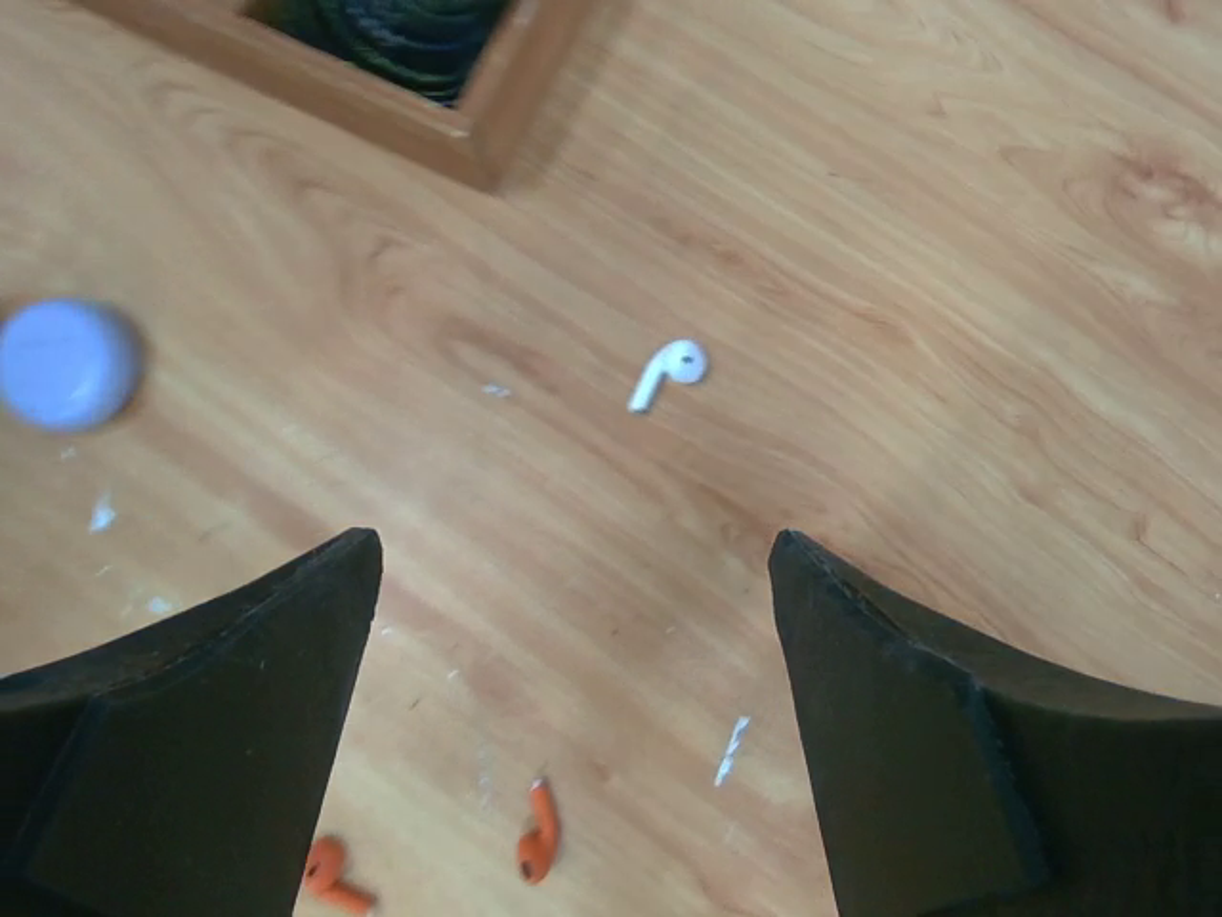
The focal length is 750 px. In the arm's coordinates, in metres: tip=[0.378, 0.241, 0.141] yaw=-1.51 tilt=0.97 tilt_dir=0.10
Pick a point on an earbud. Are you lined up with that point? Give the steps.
Earbud: pixel (680, 362)
Where the gripper would land, going straight down: (603, 542)
Gap right in the picture ≈ 0.028 m
Gap up in the picture ≈ 0.064 m
Picture right, in the arm's axes = (cos(yaw), sin(yaw)) = (cos(-1.51), sin(-1.51)) = (0.061, -0.998)
Picture up, in the arm's axes = (-sin(yaw), cos(yaw)) = (0.998, 0.061)
Move = gap right × picture right + gap up × picture up = 0.028 × (0.061, -0.998) + 0.064 × (0.998, 0.061) = (0.066, -0.024) m
New position = tip + move = (0.378, 0.241) + (0.066, -0.024) = (0.444, 0.217) m
Distance to move = √(0.066² + (-0.024)²) = 0.070 m
Lined up (within 0.02 m)? 0.070 ≥ 0.02, so no
